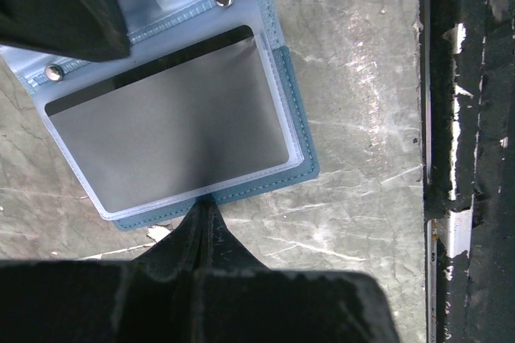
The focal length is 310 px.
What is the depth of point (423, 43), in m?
0.11
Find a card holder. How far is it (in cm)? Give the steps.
Pixel: (174, 121)
Opposite edges: (53, 136), (291, 69)
Apparent size = sqrt((291 - 53)^2 + (136 - 69)^2) = 247 px
Physical size ≈ 9.9 cm
Depth = focal length * physical size / apparent size = 310 * 9.9 / 247 = 12.4 cm
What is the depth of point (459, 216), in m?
0.14
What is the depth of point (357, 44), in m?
0.11
